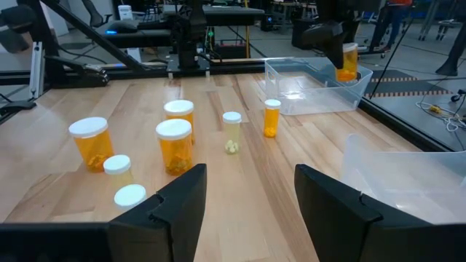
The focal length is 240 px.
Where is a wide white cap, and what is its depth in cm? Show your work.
Position in the image: (117, 164)
Opposite edges: (103, 164), (130, 164)
Span in the image = 130 - 103 = 27 px
True span ≈ 2.8 cm
Depth = focal length · true span / span in the image = 240 · 2.8 / 27 = 24.9 cm
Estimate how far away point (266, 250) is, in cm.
23.5
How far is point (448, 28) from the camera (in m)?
4.621
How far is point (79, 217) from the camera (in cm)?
26.7
